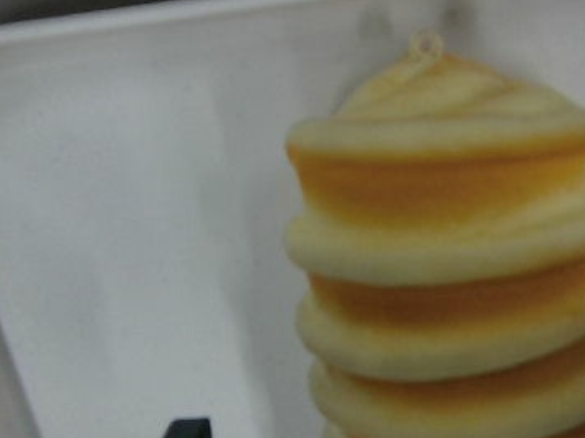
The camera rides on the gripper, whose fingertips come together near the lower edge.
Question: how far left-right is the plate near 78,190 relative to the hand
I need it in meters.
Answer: For the plate near 78,190: 0.075 m left.

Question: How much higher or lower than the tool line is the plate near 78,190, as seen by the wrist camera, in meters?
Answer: Roughly 0.050 m up.

